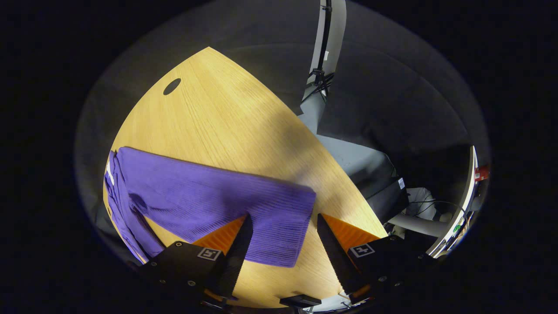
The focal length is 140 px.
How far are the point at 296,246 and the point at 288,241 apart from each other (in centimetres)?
1.2

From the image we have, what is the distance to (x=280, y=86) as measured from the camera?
1.949 ft

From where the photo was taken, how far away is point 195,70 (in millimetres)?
202

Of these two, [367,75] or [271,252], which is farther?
[367,75]

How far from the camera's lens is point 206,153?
16.4cm

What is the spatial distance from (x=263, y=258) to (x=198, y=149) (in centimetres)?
17.9

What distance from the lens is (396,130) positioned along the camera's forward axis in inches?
19.92

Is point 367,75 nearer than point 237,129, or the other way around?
point 237,129

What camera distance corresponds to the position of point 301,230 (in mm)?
134

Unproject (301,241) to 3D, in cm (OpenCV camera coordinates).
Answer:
(2.3, 10.0, 13.0)

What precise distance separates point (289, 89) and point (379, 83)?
1.488ft

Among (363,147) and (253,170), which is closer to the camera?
(253,170)

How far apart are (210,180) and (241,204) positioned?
50 mm

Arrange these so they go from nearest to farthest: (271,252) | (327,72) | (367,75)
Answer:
(271,252)
(367,75)
(327,72)

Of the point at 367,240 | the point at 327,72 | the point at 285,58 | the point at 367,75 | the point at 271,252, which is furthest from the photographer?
the point at 327,72

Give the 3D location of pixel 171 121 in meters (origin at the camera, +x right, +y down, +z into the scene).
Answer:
(-0.194, -0.080, 0.184)

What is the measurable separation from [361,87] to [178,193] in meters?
0.665

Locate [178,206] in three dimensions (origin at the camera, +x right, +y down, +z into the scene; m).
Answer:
(-0.141, 0.071, 0.148)

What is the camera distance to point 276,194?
14.3cm

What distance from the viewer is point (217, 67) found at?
0.192m

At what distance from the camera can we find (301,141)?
0.508 ft

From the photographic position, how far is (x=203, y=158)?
0.164m

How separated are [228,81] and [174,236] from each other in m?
0.306
